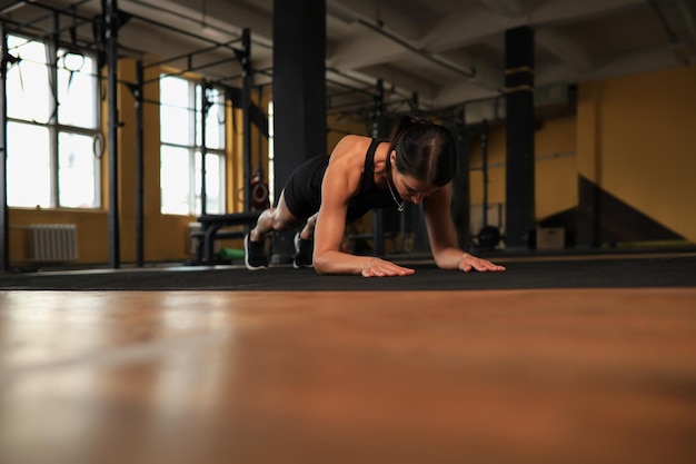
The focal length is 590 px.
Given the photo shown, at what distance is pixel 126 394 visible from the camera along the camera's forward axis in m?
0.34

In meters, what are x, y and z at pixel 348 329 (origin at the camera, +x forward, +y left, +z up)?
(0.61, 0.00, -0.10)

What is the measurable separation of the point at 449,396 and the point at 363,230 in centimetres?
903

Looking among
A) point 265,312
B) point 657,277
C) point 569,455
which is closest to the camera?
point 569,455

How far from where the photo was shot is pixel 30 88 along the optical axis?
6.07m

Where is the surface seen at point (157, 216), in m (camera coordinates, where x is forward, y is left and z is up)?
(7.10, 2.30, 0.19)

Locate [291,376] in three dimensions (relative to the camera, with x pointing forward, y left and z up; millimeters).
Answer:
(383, 37, -94)

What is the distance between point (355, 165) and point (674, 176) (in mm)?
7351

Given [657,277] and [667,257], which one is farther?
[667,257]

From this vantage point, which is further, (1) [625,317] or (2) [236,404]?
(1) [625,317]

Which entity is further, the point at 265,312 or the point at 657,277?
the point at 657,277

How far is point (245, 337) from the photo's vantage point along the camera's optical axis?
0.56m

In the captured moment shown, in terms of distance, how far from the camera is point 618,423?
0.87 feet

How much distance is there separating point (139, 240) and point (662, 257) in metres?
3.37

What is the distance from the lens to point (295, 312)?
792 millimetres

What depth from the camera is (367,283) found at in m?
1.30

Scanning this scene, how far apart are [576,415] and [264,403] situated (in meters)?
0.16

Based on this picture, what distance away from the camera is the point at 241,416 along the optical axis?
0.29m

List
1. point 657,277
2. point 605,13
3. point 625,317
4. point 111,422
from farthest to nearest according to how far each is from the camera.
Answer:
point 605,13 → point 657,277 → point 625,317 → point 111,422

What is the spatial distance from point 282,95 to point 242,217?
84 centimetres

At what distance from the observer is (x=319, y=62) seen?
3664 millimetres

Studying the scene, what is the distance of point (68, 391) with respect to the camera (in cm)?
36

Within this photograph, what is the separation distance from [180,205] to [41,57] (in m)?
2.28
